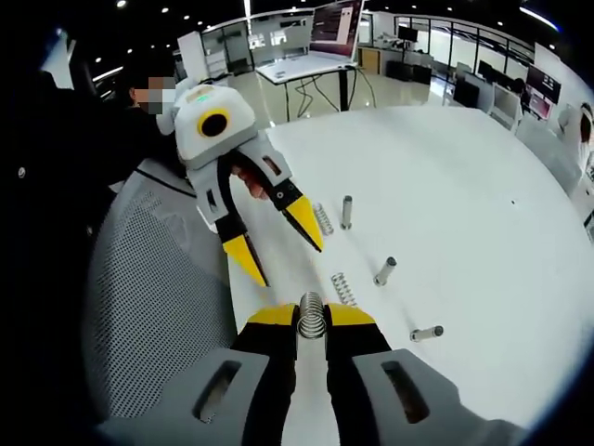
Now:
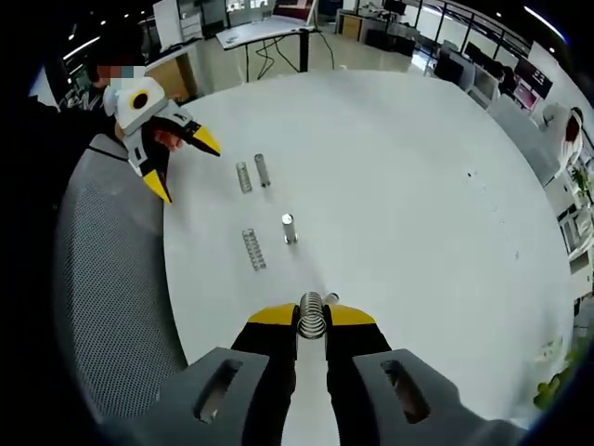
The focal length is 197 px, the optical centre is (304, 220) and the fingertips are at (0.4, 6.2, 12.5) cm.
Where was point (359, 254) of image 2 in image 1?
[439, 289]
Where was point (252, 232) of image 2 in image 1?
[342, 276]
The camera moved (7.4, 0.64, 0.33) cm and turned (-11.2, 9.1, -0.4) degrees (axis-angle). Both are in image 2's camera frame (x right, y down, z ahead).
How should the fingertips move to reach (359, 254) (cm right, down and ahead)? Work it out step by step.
In image 1: (439, 289)
Lens distortion: too large to triangulate
Estimated depth ≈ 23.8 cm
Right of the camera ≈ 7.0 cm
Down from the camera ≈ 4.3 cm
Offset = (right, down, depth) - fingertips = (7.0, 4.3, 23.8) - (0.4, 6.2, 12.5) = (6.6, -1.9, 11.3) cm
Would closing now pinch that exact spot? no
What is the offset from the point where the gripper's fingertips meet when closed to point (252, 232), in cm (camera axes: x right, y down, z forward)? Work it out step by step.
In image 1: (342, 276)
Lens distortion: small
With the camera's turn undone = (342, 276) rotated by (11.2, -9.1, 0.4) degrees = (309, 236)
Disparity in x = 309 - 252 = 57 px
Pixels from centre = 309 - 304 = 5 px
Depth = (focal length * move right - pixels from centre * move ahead) / disparity = (197 * 7.4 - 5 * 0.33) / 57 = (1457.8 - 1.65) / 57 = 1456.15 / 57 = 25.5 cm
Right of the camera = (x - centre x) * depth / focal length = (252 - 304) * 25.5 / 197 = -6.7 cm
Down from the camera = (y - centre y) * depth / focal length = (232 - 220) * 25.5 / 197 = 1.6 cm
Offset = (right, down, depth) - fingertips = (-6.7, 1.6, 25.5) - (0.4, 6.2, 12.5) = (-7.1, -4.6, 13.0) cm
Would closing now pinch that exact spot? no
